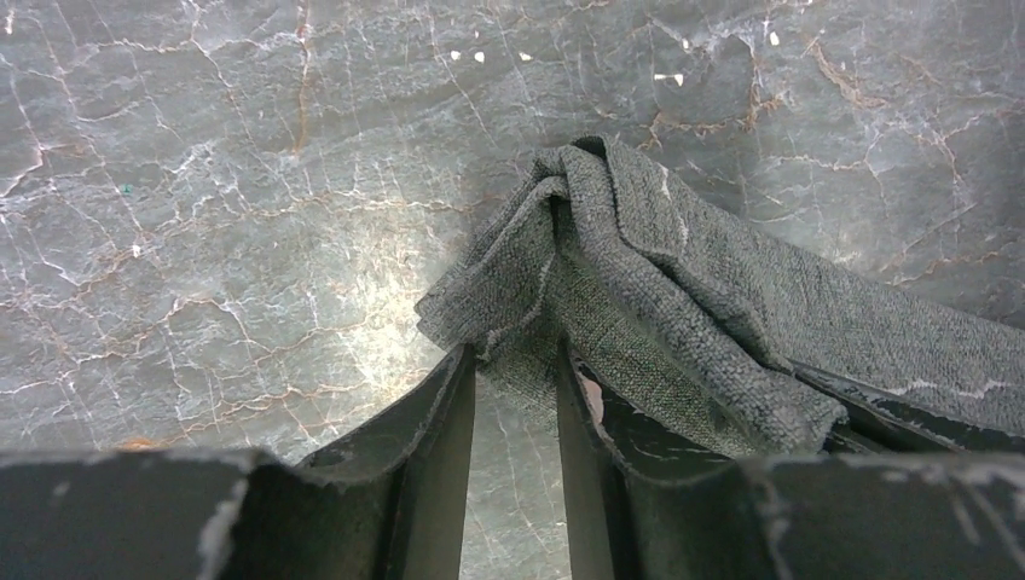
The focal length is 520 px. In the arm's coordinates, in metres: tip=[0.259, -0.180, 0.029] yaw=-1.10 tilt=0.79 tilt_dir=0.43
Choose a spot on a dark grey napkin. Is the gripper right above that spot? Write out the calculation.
Dark grey napkin: at (613, 262)
Spot straight below the gripper: (513, 353)
Gap right in the picture ≈ 0.021 m
Gap up in the picture ≈ 0.028 m
Picture right, in the arm's axes = (cos(yaw), sin(yaw)) = (cos(-1.10), sin(-1.10)) = (0.454, -0.891)
Picture up, in the arm's axes = (-sin(yaw), cos(yaw)) = (0.891, 0.454)
Move = gap right · picture right + gap up · picture up = 0.021 · (0.454, -0.891) + 0.028 · (0.891, 0.454) = (0.034, -0.006) m
New position = tip + move = (0.259, -0.180) + (0.034, -0.006) = (0.293, -0.186) m
Length of the move = √(0.034² + (-0.006)²) = 0.035 m
Lined up (within 0.02 m)? 0.035 ≥ 0.02, so no
